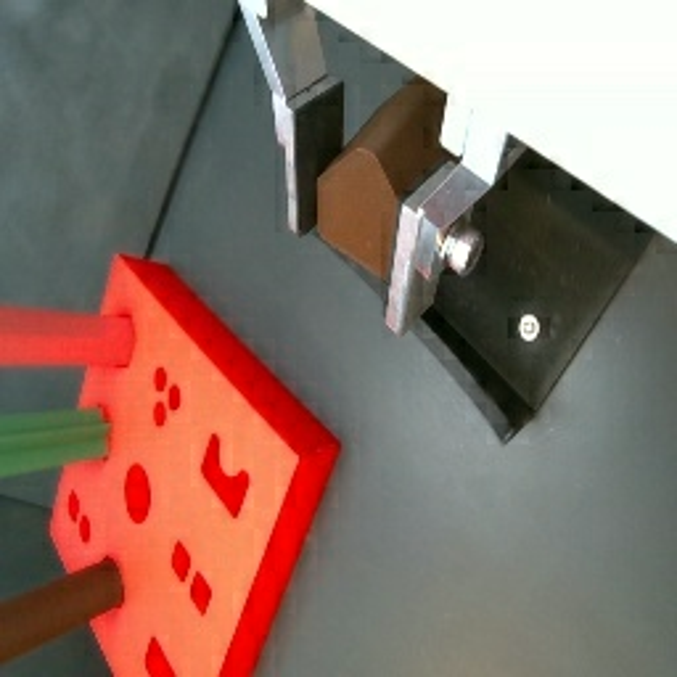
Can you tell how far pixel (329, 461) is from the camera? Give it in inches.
Roughly 11.0 in.
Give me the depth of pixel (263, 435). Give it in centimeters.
26.1 cm.
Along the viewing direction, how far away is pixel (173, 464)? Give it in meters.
Around 0.306 m.
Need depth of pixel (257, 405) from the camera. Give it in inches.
Maybe 10.7 in.
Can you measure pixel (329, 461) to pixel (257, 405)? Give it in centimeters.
Just about 5.6 cm.
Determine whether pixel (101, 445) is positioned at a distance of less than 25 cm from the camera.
No
